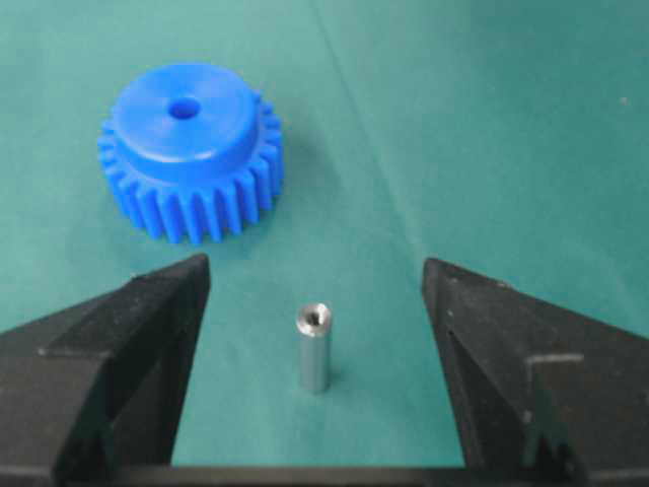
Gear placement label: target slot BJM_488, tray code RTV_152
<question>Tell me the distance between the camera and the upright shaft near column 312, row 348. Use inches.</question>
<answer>8.6 inches</answer>
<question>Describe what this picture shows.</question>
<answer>A blue gear and a small upright metal peg sit on a green surface, with two dark gripper fingers at the lower edges.</answer>
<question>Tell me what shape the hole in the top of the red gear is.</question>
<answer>The gear is blue, not red; its hole is round.</answer>
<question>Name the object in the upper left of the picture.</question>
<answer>It is a blue toothed gear with a raised round hub.</answer>
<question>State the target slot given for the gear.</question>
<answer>BJM_488</answer>
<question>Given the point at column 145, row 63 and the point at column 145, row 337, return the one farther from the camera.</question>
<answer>the point at column 145, row 63</answer>
